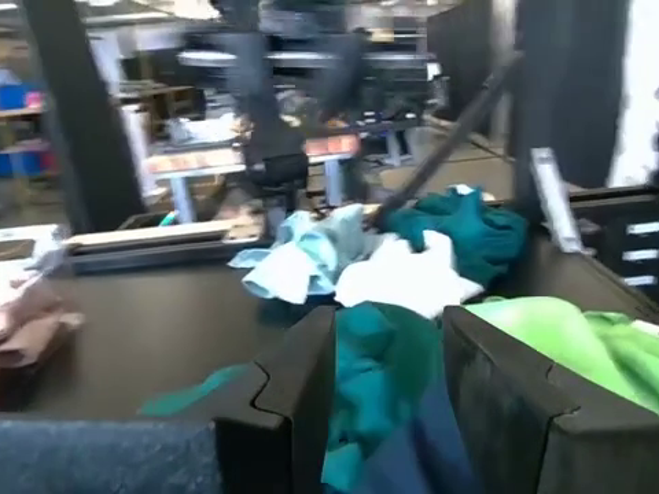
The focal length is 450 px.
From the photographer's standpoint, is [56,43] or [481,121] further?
[56,43]

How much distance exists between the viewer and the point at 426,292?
0.428m

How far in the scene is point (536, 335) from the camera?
30.5cm

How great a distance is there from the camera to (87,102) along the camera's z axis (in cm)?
327.5

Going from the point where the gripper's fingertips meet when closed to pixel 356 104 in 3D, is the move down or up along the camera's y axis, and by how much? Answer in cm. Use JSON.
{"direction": "up", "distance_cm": 12.6}

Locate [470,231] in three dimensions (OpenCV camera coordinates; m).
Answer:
(0.165, -0.018, 0.513)

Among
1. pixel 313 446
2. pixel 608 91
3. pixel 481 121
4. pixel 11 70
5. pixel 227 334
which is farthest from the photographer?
pixel 11 70

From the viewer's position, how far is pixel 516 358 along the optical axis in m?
0.075

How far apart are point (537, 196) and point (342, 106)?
1.334 feet

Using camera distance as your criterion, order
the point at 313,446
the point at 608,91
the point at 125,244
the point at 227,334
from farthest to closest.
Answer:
1. the point at 608,91
2. the point at 125,244
3. the point at 227,334
4. the point at 313,446

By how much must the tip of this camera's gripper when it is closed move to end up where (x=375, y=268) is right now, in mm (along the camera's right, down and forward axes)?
(35, 4, 383)

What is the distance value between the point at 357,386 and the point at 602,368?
0.502 feet

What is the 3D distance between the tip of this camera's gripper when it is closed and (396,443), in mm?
122

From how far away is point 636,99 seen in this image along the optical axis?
250.1cm

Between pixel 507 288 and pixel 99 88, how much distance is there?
364.1 centimetres

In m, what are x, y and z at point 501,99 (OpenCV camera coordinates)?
(0.243, -0.207, 0.613)

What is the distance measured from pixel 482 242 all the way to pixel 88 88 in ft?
11.665

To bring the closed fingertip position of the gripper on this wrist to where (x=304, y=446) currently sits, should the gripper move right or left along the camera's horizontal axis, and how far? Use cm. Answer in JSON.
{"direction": "left", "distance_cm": 2.0}

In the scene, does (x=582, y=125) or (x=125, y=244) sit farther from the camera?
(x=582, y=125)

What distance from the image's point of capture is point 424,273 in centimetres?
45.9

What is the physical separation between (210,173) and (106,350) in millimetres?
1390

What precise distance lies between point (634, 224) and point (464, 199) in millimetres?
282

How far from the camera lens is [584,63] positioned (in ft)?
8.625

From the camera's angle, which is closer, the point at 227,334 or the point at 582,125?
the point at 227,334

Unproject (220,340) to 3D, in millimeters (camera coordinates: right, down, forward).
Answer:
(-107, 93, 445)

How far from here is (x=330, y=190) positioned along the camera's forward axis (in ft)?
5.899

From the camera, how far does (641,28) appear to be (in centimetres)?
232.9
